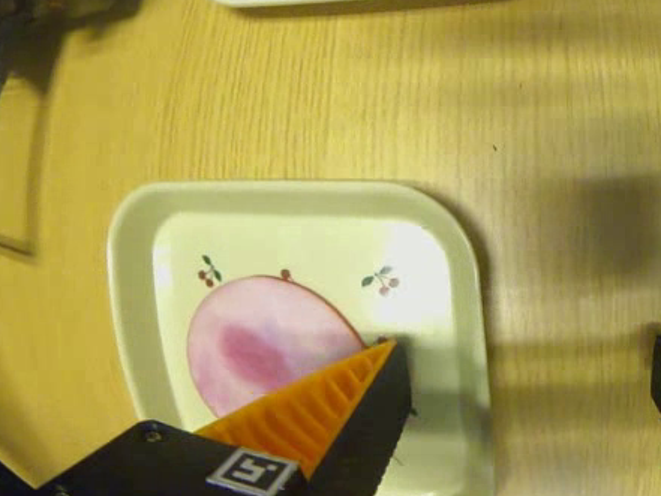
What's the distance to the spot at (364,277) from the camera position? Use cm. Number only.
16.2
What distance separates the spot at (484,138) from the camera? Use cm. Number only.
14.5
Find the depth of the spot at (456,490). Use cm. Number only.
15.7
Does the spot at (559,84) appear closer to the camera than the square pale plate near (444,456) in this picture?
yep
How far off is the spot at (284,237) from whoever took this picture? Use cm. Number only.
17.3
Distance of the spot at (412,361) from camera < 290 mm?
yep
